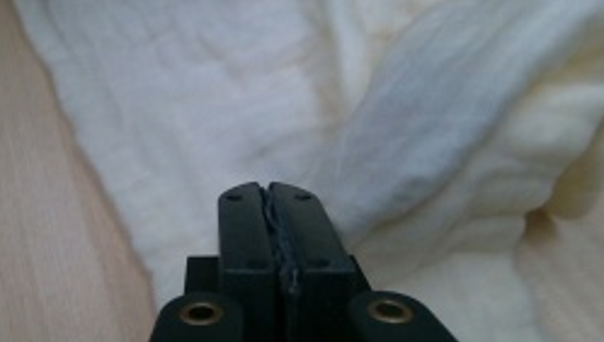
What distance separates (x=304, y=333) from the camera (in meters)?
0.074

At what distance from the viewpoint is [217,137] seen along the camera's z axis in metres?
0.157

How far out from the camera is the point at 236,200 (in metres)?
0.101

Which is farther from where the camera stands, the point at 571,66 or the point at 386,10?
the point at 386,10

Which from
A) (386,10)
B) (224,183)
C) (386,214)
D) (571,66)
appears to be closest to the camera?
(386,214)

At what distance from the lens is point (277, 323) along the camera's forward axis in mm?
78

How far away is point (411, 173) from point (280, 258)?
43 mm

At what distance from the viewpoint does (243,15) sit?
0.595 ft

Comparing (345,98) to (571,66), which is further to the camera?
(345,98)

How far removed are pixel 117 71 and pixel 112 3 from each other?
32mm

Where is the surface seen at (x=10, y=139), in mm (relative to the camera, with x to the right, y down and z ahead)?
(-92, -10, 156)

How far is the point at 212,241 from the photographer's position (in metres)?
0.141

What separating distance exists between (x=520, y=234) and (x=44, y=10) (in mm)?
171

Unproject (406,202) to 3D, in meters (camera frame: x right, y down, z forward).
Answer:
(0.020, 0.006, 0.106)

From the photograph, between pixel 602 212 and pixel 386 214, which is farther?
pixel 602 212

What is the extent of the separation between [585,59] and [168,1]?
128mm

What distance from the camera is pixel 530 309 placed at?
13.5cm

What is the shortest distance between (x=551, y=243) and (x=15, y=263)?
142 millimetres

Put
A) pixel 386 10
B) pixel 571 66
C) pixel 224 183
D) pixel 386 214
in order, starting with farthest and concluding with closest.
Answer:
pixel 386 10, pixel 224 183, pixel 571 66, pixel 386 214

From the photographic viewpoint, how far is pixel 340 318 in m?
0.075

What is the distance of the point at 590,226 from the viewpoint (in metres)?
0.146

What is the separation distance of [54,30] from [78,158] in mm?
57

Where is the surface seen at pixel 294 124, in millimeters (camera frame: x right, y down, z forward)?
(-3, -14, 160)
